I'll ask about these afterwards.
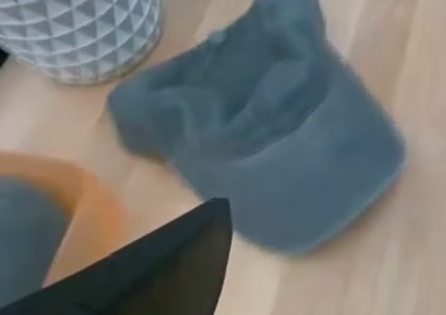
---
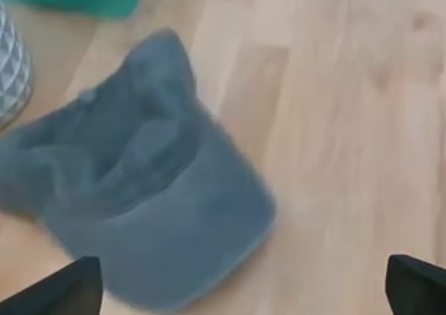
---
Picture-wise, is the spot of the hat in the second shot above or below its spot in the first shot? below
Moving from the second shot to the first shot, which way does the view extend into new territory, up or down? down
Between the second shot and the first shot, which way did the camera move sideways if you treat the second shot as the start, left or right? left
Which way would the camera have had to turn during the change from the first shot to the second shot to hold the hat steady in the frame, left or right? left
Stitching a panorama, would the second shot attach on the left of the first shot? no
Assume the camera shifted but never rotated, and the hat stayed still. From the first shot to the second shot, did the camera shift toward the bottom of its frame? no
